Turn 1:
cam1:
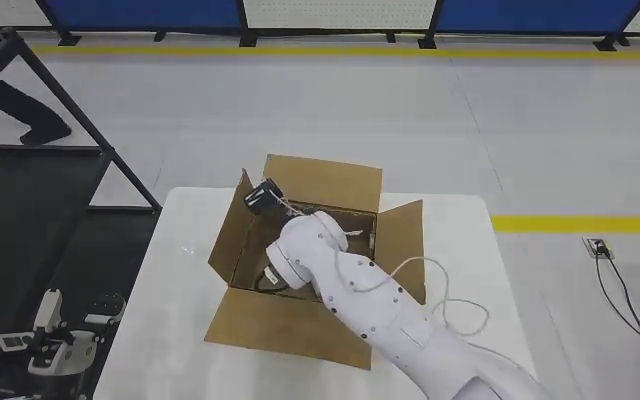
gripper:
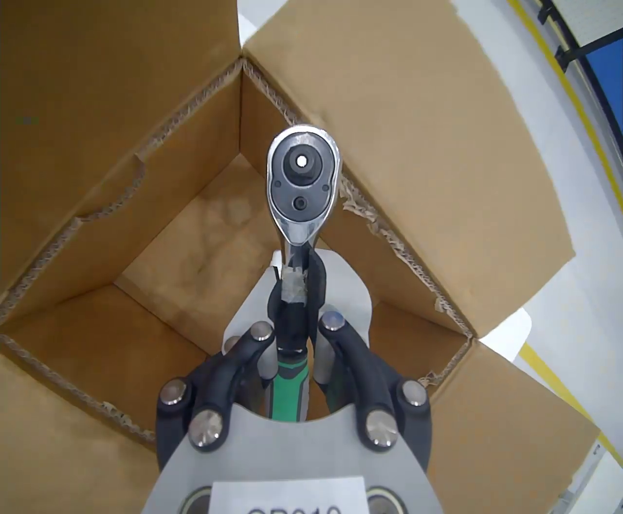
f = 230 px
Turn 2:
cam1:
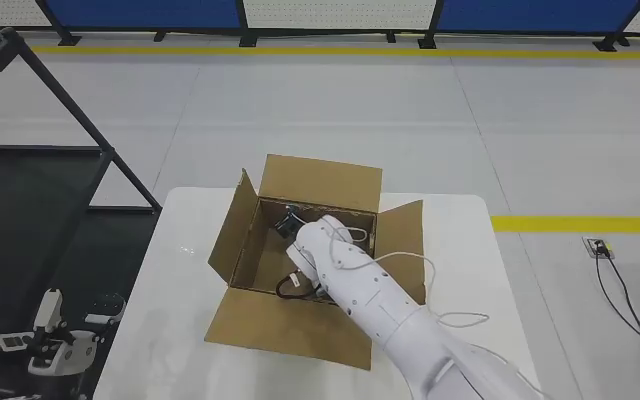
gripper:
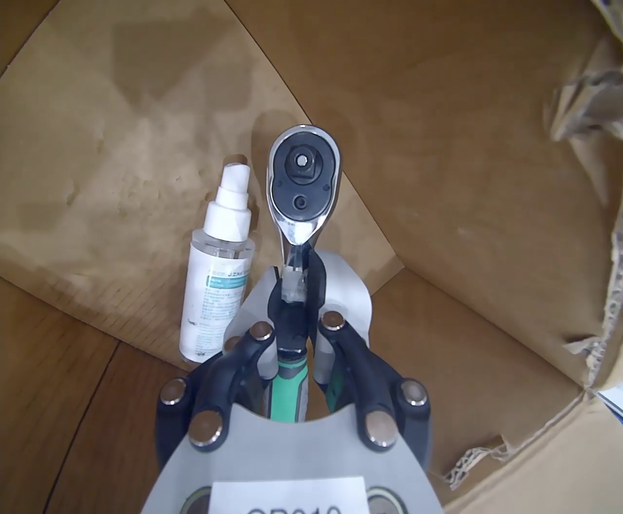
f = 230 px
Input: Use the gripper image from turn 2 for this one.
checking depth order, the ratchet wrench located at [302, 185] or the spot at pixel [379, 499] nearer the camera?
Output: I'd say the spot at pixel [379, 499].
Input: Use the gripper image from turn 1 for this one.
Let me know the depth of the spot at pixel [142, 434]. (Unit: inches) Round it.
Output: Roughly 6 inches from the viewpoint.
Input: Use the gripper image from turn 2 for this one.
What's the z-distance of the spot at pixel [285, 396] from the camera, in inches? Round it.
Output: Estimated at 4 inches.
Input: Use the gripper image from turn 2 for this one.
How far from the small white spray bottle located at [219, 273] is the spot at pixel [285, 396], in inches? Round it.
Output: It comes to 3 inches.
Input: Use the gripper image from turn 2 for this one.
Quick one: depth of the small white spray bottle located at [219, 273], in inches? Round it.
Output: It's 6 inches away.
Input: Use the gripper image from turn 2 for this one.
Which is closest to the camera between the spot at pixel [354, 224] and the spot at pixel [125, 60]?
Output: That's the spot at pixel [125, 60].
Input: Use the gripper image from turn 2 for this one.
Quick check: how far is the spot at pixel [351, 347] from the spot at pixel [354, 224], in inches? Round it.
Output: Straight line: 5 inches.
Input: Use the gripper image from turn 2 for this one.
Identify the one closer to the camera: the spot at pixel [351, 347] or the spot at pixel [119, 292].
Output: The nearer one is the spot at pixel [351, 347].
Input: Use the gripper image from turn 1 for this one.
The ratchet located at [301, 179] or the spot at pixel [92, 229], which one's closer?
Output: The ratchet located at [301, 179] is the nearer one.
